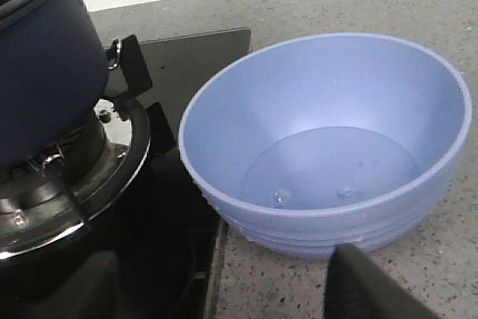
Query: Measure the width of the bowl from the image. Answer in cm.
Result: 13.7
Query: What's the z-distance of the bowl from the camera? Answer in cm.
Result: 35.2
